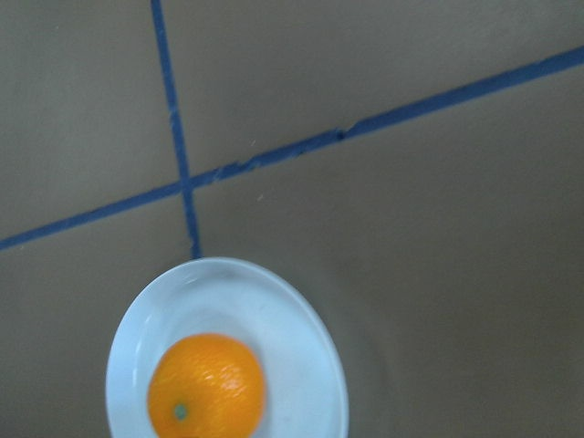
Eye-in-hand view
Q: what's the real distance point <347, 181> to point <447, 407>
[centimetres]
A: 15.3 centimetres
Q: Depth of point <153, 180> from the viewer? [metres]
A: 0.345 metres
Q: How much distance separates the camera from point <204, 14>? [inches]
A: 13.3 inches
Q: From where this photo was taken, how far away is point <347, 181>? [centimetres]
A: 28.6 centimetres
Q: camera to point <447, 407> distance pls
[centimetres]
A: 25.3 centimetres
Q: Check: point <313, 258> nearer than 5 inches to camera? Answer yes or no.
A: No
